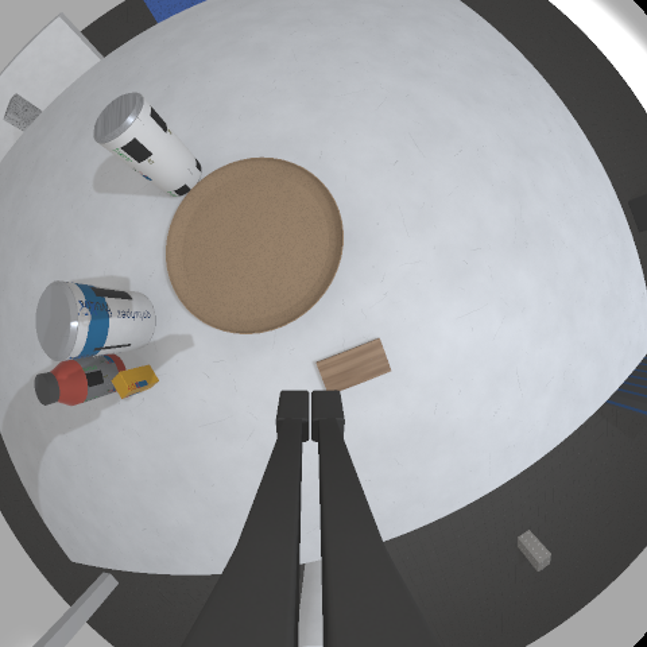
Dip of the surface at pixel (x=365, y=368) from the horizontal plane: 0 deg
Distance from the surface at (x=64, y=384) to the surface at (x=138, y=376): 3.2 inches
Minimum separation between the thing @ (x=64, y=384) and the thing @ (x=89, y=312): 0.7 inches
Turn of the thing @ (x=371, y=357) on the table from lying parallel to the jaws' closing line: 21 deg
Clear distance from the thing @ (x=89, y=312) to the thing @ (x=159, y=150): 4.5 inches
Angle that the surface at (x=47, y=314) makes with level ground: 0 deg
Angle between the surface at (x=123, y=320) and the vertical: 0 deg
